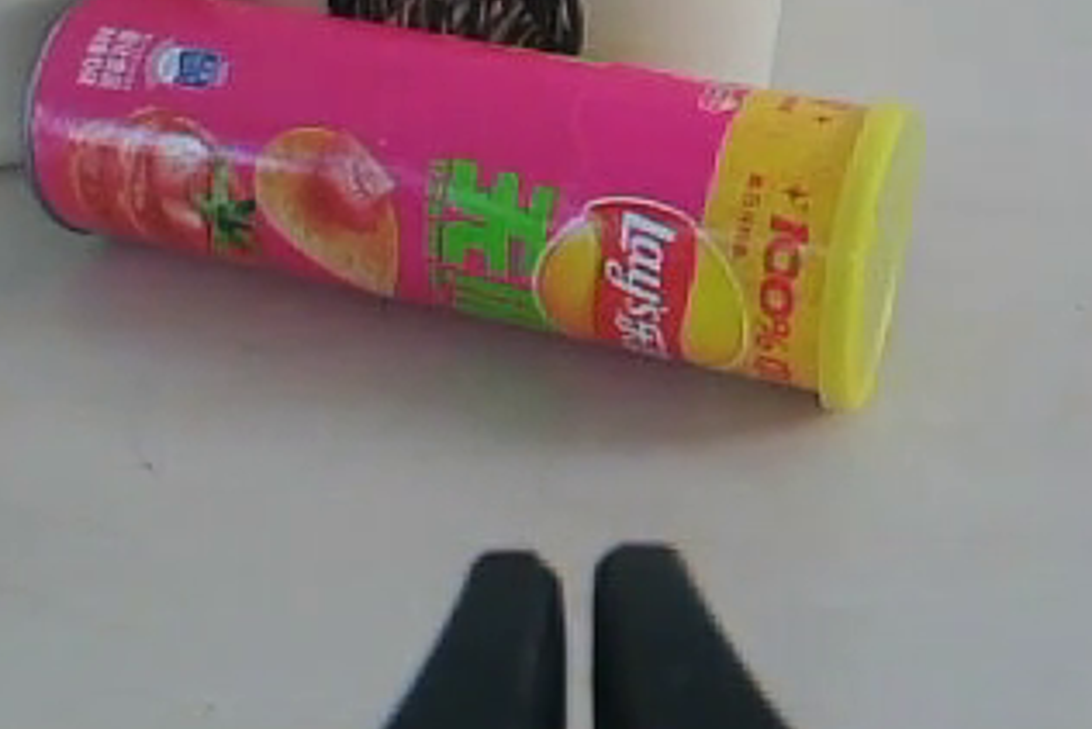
To grasp the pink tube @ (464, 188), what opening width is needed?
61 mm
Longest visible extent of the pink tube @ (464, 188)?
213 mm
